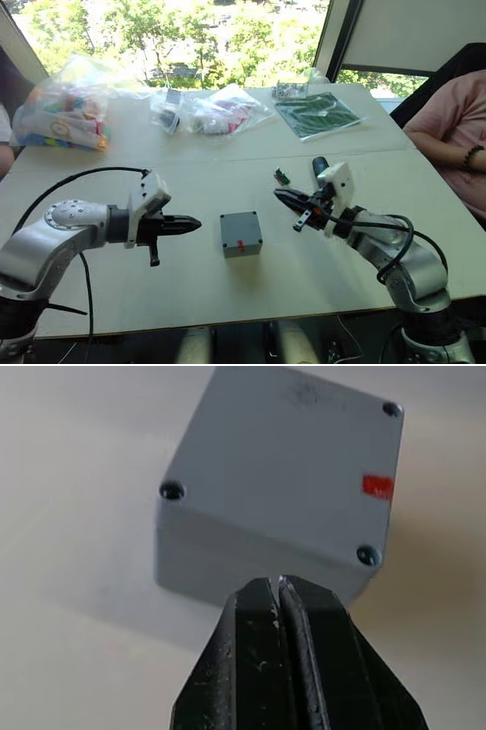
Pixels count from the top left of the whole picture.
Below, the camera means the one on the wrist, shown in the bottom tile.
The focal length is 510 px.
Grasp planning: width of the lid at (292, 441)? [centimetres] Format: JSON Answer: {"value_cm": 6.9}
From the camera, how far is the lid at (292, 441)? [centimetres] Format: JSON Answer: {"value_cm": 16.9}
